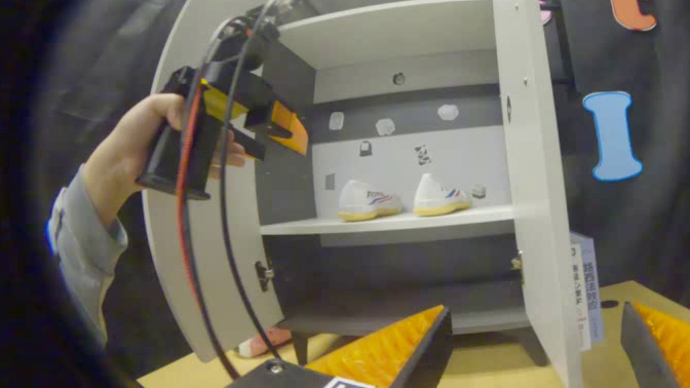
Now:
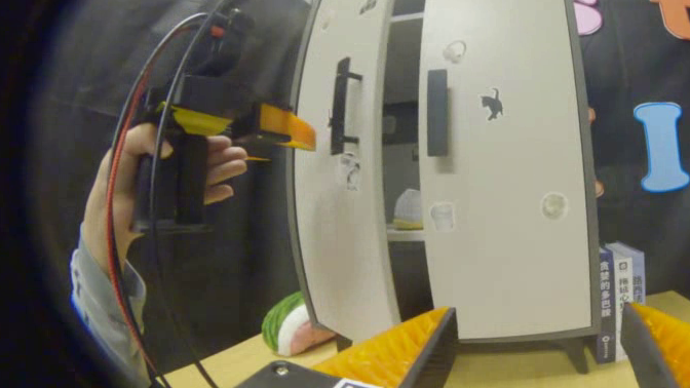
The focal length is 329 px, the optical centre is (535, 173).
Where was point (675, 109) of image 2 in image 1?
[625, 98]
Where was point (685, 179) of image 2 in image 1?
[637, 167]
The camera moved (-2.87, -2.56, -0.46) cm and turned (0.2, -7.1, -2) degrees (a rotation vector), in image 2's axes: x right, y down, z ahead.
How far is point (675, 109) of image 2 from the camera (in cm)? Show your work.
Match in image 1: (625, 98)
Lens distortion: too large to triangulate
Depth by eye ≈ 97.6 cm
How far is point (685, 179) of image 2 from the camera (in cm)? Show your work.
Match in image 1: (637, 167)
Lens distortion: too large to triangulate
Depth by eye ≈ 96.3 cm
